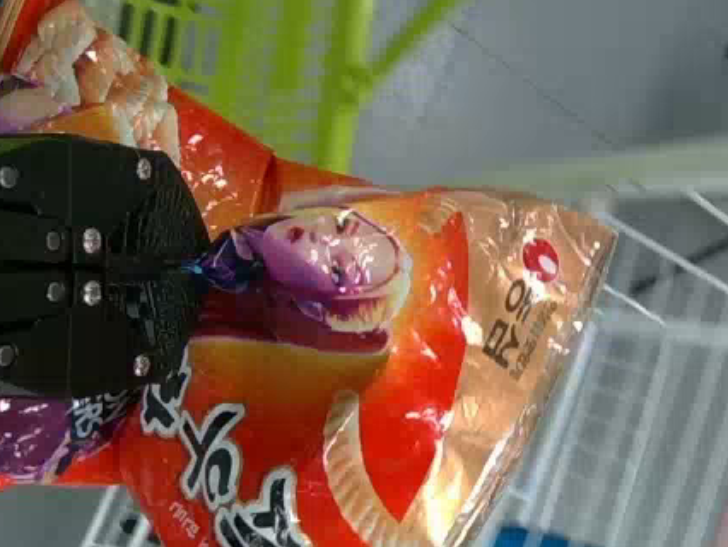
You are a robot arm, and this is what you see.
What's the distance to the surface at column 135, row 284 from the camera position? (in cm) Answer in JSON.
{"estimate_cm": 13.9}
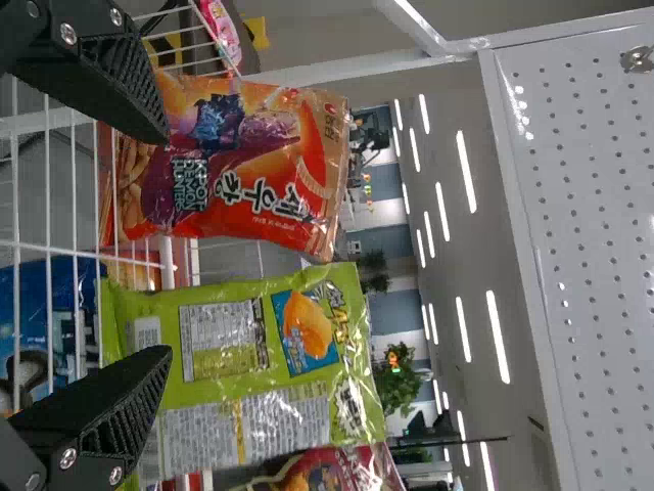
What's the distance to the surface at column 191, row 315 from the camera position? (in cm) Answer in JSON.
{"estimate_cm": 30.9}
